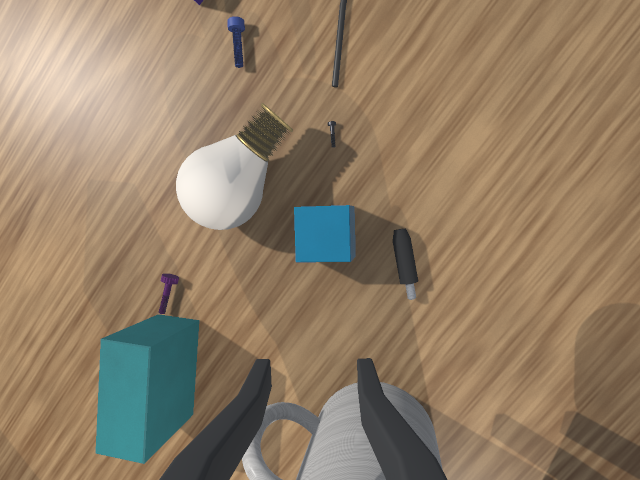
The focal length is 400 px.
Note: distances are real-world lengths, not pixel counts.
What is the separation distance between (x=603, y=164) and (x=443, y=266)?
4.41 inches

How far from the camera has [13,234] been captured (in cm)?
31.7

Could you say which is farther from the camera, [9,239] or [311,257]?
[9,239]

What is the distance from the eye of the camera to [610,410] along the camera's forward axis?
24.8 centimetres

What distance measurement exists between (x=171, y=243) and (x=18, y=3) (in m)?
0.22

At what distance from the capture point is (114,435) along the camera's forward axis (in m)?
0.24

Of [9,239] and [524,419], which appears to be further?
[9,239]

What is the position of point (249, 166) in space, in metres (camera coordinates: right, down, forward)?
(-0.042, -0.044, 0.237)

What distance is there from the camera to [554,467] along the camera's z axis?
0.26m

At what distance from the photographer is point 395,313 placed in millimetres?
267

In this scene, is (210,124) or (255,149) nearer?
(255,149)

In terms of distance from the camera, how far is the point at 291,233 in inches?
10.89

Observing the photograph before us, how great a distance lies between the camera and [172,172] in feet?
0.95

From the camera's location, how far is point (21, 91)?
0.31 metres

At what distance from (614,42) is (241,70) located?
9.15 inches

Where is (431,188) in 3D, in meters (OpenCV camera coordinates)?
(0.073, -0.033, 0.258)

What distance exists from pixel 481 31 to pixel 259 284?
0.719 feet
